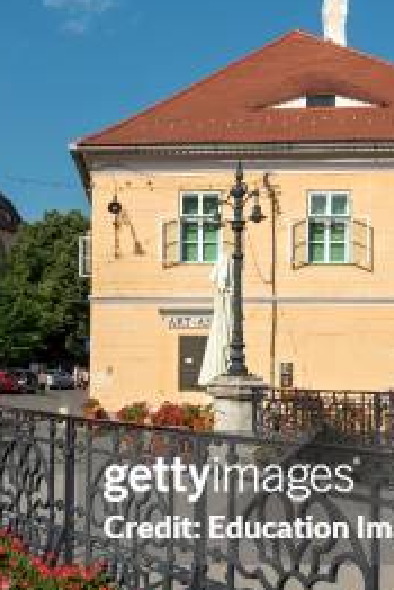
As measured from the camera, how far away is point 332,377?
23.3m

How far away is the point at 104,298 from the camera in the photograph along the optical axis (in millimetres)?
23794

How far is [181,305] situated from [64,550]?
17442mm

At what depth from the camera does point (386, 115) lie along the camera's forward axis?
23.6m

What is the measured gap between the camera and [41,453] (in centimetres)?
653

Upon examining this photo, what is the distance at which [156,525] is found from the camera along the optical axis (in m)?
5.62

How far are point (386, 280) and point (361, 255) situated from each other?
31.7 inches

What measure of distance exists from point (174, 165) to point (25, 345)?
2985cm

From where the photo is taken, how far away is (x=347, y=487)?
478 cm

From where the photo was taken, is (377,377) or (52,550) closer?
(52,550)

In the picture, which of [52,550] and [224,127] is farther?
[224,127]

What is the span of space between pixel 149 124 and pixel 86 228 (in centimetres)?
2882

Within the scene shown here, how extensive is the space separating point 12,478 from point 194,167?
17247 mm

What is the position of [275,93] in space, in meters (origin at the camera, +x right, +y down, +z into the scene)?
(1.95, -5.00, 24.73)

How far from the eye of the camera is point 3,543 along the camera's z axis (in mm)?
6615

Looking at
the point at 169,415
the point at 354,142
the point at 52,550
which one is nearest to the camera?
the point at 52,550

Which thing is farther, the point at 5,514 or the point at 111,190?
the point at 111,190

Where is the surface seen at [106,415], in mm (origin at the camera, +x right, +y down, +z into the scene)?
(-1925, 2567, 21474)

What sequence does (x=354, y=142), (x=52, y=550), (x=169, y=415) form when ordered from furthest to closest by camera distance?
(x=354, y=142) > (x=169, y=415) > (x=52, y=550)

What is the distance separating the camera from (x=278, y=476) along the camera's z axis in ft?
15.7

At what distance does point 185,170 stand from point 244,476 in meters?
18.4

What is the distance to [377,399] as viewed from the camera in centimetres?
1419

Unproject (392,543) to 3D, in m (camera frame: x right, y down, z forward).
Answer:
(1.67, 2.11, 8.62)
